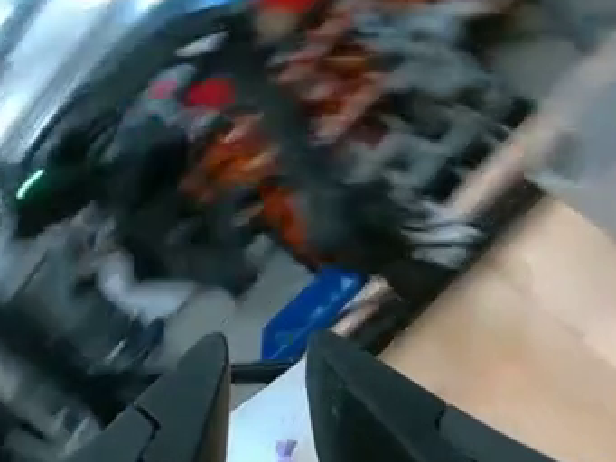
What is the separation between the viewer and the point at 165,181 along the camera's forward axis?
1.465 ft

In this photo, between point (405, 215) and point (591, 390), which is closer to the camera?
point (591, 390)

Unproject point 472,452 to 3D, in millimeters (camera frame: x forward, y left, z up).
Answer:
(65, -17, -24)

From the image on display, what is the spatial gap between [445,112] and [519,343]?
1.884m

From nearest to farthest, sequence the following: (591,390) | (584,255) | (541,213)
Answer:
(591,390), (584,255), (541,213)

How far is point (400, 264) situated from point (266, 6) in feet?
5.842

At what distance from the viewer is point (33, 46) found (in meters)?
3.635

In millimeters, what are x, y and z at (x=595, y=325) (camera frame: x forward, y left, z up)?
(463, -205, -70)

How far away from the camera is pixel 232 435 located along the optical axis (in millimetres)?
665

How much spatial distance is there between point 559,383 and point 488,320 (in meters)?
0.127

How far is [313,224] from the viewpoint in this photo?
25.87 inches

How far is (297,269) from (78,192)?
264.6 centimetres

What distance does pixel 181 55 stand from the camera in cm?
64.9

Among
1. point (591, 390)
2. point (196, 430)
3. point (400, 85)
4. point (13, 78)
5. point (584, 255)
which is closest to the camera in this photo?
point (196, 430)

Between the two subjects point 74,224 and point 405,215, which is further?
point 405,215

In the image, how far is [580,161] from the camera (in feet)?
1.800

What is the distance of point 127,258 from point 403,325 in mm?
361

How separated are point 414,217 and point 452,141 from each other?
1.691 meters

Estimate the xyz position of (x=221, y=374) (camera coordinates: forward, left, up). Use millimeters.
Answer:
(84, 13, -21)

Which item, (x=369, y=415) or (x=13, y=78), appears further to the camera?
(x=13, y=78)

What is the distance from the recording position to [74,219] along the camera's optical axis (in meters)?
0.423

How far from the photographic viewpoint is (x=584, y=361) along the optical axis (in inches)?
17.49

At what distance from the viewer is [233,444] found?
66.1 cm
